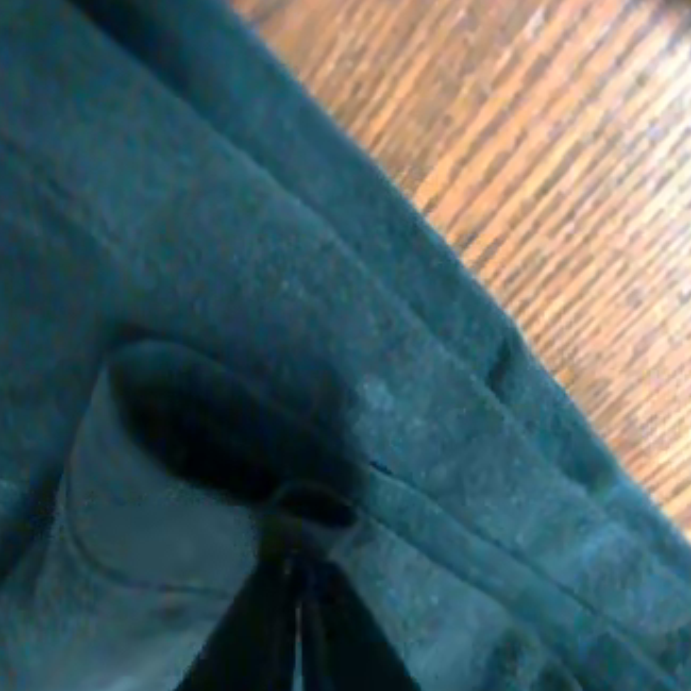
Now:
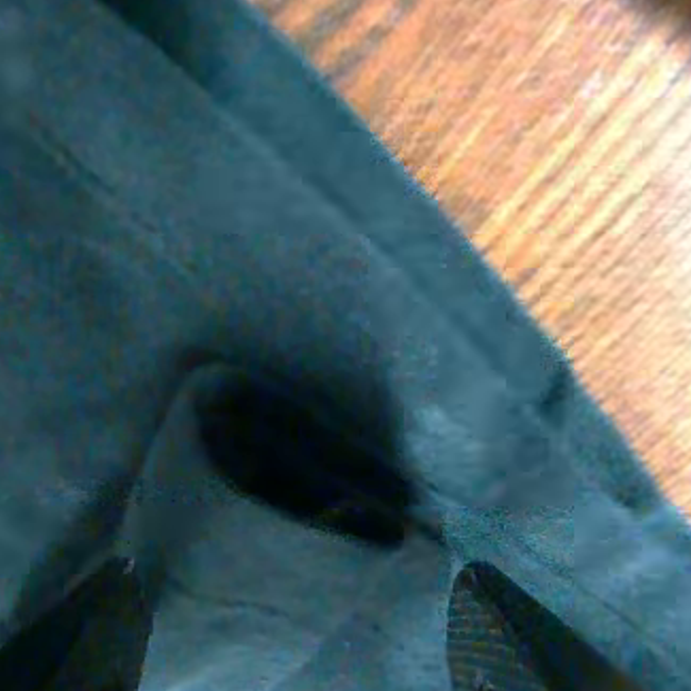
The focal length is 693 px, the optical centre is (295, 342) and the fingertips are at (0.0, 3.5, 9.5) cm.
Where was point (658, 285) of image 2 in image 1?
[611, 243]
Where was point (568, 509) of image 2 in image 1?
[520, 487]
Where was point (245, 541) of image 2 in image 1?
[183, 524]
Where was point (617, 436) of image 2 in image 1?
[572, 409]
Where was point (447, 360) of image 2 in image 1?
[389, 330]
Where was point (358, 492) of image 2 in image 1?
[300, 475]
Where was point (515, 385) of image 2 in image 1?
[461, 356]
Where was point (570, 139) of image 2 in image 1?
[514, 86]
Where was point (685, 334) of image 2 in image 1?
[642, 296]
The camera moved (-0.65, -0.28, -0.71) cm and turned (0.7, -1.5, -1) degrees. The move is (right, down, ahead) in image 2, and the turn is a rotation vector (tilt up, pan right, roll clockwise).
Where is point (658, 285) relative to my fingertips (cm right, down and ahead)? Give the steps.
In image 1: (611, 243)
Lens distortion: small
Corrected for the turn = (611, 243) rotated by (-0.7, 1.5, 1) degrees = (634, 256)
Shift in y = 256 - 285 = -29 px
Pixels from centre = 256 - 342 = -86 px
Depth = (focal length * move down - pixels from centre * move ahead) / shift = (693 * (-0.28) - (-86) * (-0.71)) / (-29) = (-194.04 - 61.06) / (-29) = -255.1 / (-29) = 8.8 cm
Right of the camera = (x - centre x) * depth / focal length = (658 - 295) * 8.8 / 693 = 4.6 cm
Down from the camera = (y - centre y) * depth / focal length = (285 - 342) * 8.8 / 693 = -0.7 cm
Offset = (right, down, depth) - fingertips = (4.6, -0.7, 8.8) - (0.0, 3.5, 9.5) = (4.6, -4.2, -0.7) cm
Would closing now pinch that exact spot? no
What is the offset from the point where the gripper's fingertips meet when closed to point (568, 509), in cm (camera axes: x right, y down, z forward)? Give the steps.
In image 1: (520, 487)
Lens distortion: small
Corrected for the turn = (520, 487) rotated by (-0.7, 1.5, 1) degrees = (538, 501)
Shift in x = 538 - 568 = -30 px
Pixels from centre = 538 - 295 = 243 px
Depth = (focal length * move right - pixels from centre * move ahead) / shift = (693 * (-0.65) - 243 * (-0.71)) / (-30) = (-450.45 - (-172.53)) / (-30) = -277.92 / (-30) = 9.3 cm
Right of the camera = (x - centre x) * depth / focal length = (568 - 295) * 9.3 / 693 = 3.7 cm
Down from the camera = (y - centre y) * depth / focal length = (509 - 342) * 9.3 / 693 = 2.2 cm
Offset = (right, down, depth) - fingertips = (3.7, 2.2, 9.3) - (0.0, 3.5, 9.5) = (3.7, -1.3, -0.2) cm
Would closing now pinch that exact spot? maybe
